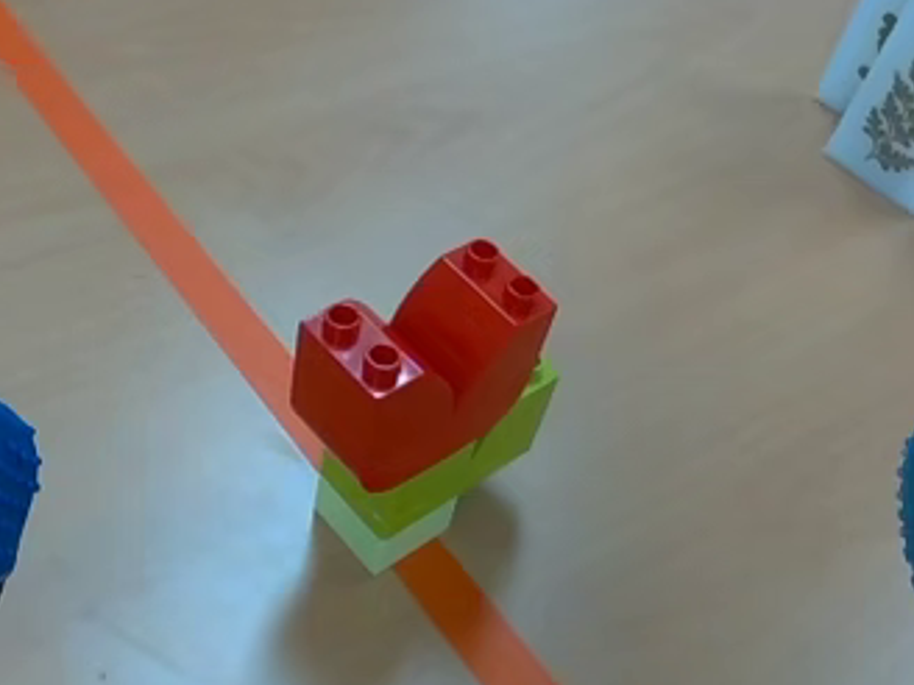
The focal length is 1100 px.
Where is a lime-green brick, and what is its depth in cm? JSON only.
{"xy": [514, 438], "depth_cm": 33.6}
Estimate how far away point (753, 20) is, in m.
0.561
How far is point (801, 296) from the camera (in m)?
0.440
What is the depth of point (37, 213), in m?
0.412
